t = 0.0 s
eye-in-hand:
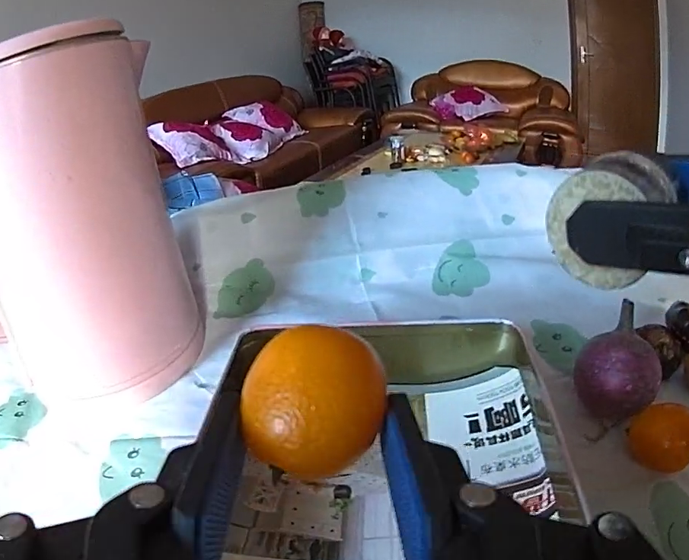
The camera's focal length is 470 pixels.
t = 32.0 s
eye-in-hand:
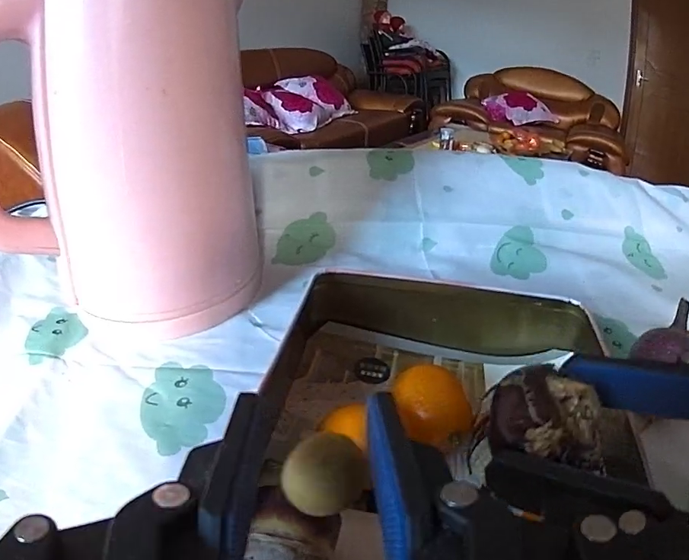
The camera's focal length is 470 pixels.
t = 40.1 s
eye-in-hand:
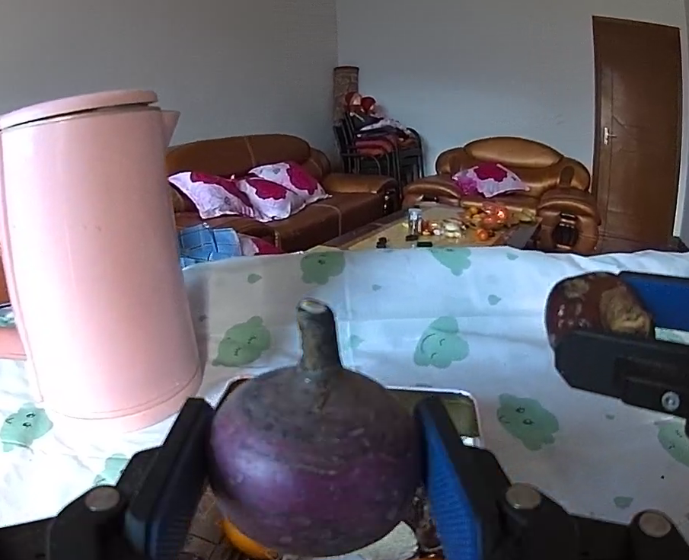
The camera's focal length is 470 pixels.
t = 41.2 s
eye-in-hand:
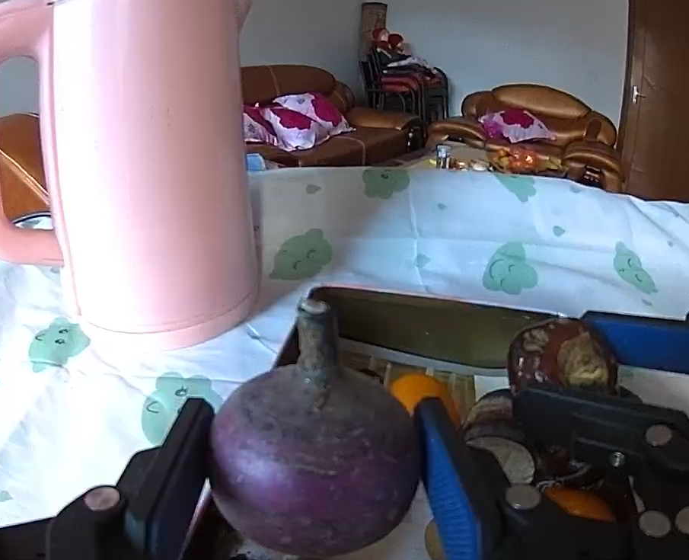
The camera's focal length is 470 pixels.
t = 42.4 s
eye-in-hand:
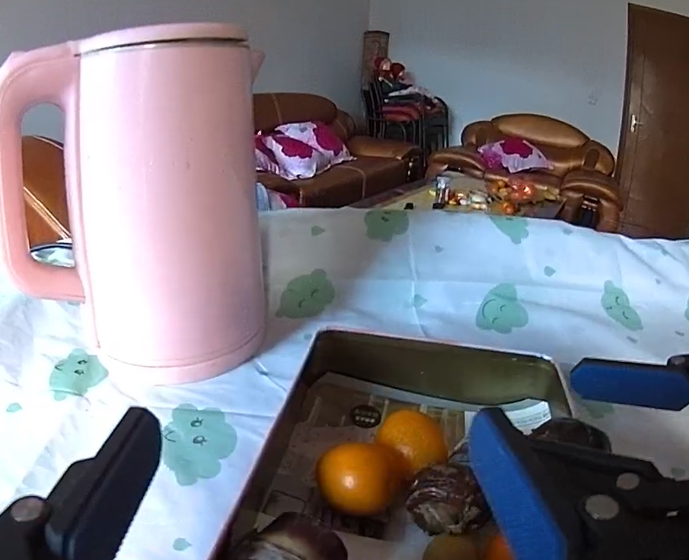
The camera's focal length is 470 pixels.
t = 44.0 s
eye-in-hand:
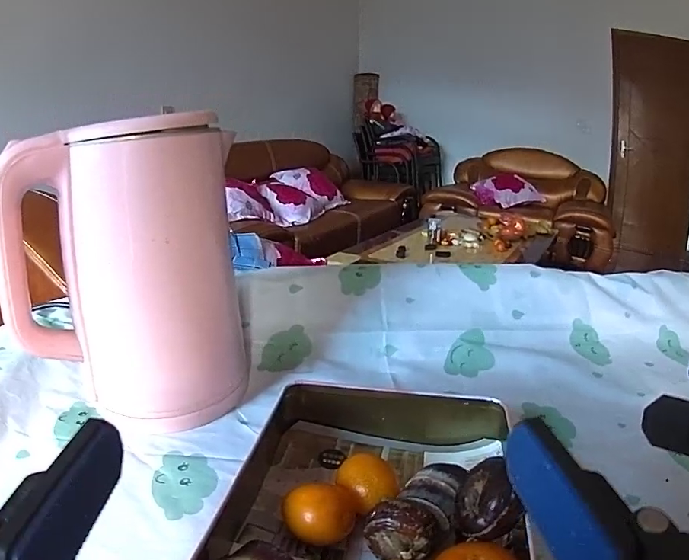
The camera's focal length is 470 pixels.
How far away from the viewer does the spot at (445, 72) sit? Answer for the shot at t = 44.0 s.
approx. 4.19 m
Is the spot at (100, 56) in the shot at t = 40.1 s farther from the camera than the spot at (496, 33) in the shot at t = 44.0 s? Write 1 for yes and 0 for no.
0
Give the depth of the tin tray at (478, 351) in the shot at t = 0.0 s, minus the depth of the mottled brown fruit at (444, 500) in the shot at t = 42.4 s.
0.06 m
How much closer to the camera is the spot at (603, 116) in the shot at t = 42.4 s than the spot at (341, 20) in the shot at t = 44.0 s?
0.61 m
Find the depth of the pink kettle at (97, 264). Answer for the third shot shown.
approx. 0.26 m
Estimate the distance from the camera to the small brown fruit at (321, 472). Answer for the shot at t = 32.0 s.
approx. 0.11 m
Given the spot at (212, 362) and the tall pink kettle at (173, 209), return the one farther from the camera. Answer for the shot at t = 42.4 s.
the spot at (212, 362)
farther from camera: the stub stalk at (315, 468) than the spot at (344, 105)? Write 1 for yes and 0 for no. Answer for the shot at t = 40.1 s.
0
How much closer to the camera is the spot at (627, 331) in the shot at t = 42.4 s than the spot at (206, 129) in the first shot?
2.06 m
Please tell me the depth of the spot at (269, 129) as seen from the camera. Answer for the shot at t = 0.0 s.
approx. 2.81 m
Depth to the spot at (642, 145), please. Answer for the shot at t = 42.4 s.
approx. 3.49 m
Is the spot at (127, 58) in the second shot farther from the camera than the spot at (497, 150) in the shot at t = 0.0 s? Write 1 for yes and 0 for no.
0
